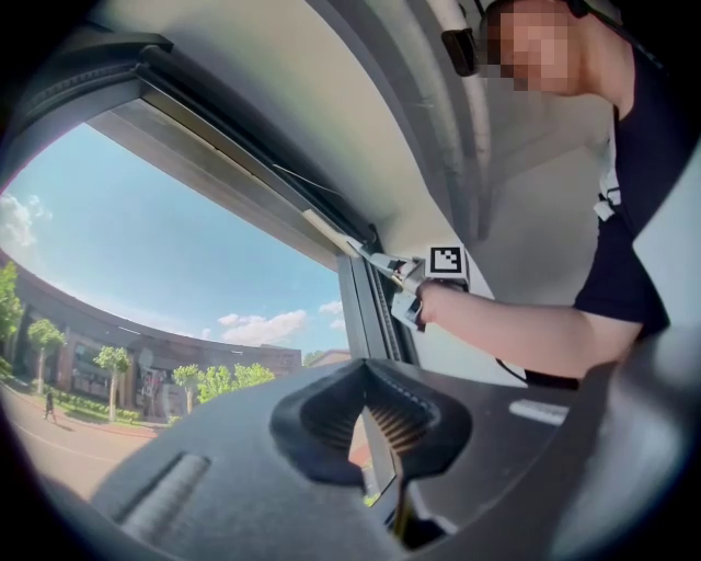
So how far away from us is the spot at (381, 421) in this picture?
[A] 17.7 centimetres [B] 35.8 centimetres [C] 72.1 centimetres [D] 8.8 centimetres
[D]
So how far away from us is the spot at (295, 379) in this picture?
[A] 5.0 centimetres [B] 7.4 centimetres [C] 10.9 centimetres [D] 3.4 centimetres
[B]
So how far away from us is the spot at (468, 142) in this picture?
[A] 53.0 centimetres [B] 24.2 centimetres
[A]
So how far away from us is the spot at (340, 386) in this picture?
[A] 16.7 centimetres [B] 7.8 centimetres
[B]
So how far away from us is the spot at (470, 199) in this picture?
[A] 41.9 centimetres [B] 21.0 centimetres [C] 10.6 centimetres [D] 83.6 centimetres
[D]
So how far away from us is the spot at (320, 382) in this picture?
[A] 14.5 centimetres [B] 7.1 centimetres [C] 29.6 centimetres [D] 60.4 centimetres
[B]
